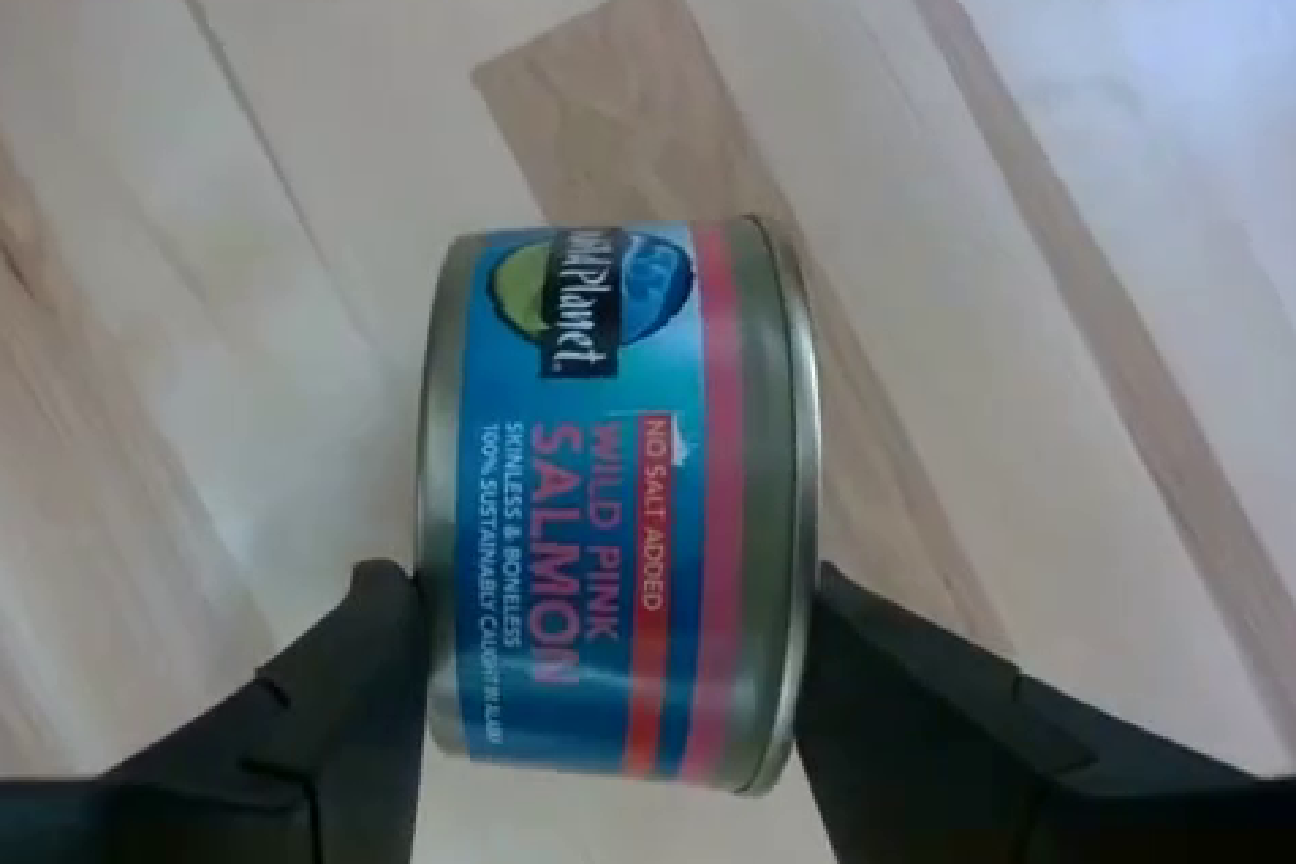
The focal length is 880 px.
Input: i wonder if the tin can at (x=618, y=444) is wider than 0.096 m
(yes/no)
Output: no
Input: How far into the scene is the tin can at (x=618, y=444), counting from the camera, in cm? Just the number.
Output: 9.0
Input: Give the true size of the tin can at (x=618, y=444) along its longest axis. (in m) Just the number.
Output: 0.063
